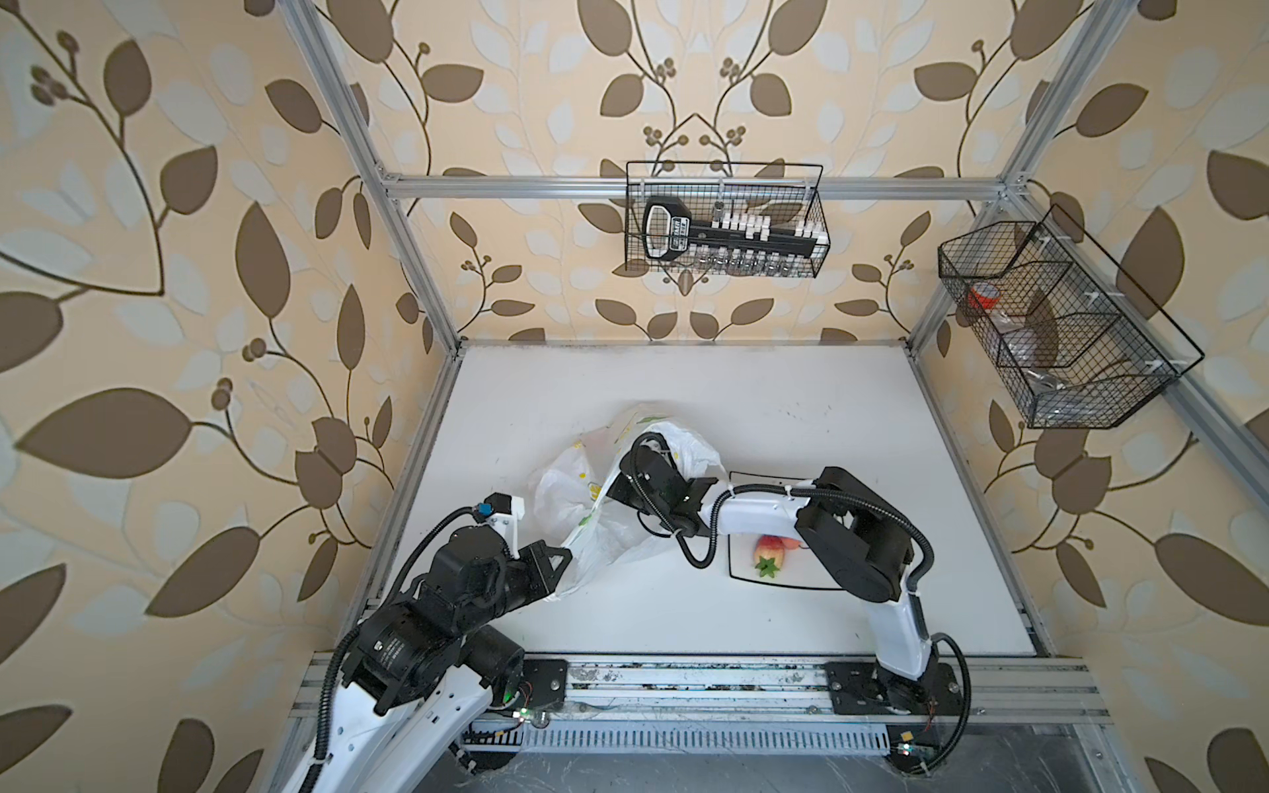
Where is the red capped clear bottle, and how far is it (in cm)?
(986, 295), 89.2 cm
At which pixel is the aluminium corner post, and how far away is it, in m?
(934, 314), 1.172 m
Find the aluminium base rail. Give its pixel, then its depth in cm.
(602, 707), 73.7 cm
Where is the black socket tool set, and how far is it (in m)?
(669, 233), 0.863 m
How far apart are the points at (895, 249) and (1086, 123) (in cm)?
34.5
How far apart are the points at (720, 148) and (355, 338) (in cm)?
76.5
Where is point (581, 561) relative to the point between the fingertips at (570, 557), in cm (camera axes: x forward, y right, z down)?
4.3, 1.0, 2.0
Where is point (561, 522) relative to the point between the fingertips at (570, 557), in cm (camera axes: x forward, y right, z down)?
9.3, -3.0, -2.6
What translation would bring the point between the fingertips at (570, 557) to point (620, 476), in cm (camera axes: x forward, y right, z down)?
4.6, 6.9, -10.9
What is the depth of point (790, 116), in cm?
85.3
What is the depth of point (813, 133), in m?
0.874
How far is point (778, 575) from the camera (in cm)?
83.8
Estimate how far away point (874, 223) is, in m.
1.001
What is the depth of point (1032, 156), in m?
0.873
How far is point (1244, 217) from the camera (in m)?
0.568
